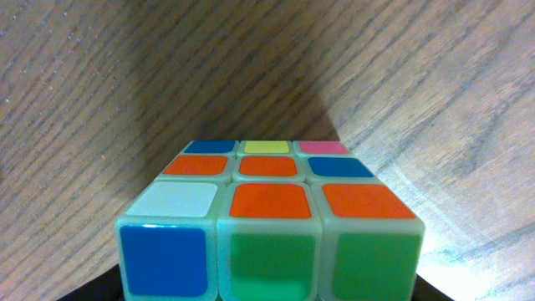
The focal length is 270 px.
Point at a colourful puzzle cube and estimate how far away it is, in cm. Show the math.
Location: (268, 221)
Edges: (217, 241), (320, 241)
Apparent size = 320 − 217 = 103 px
True size ≈ 1.9 cm
Distance from the camera = focal length × true size / apparent size = 270 × 1.9 / 103 = 5.0 cm
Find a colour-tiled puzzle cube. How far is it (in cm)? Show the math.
Location: (266, 239)
Edges: (117, 220), (420, 220)
Apparent size = 420 − 117 = 303 px
True size ≈ 5.6 cm
Distance from the camera = focal length × true size / apparent size = 270 × 5.6 / 303 = 5.0 cm
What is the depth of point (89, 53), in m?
0.093
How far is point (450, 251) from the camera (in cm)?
11.2
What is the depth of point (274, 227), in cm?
4.9
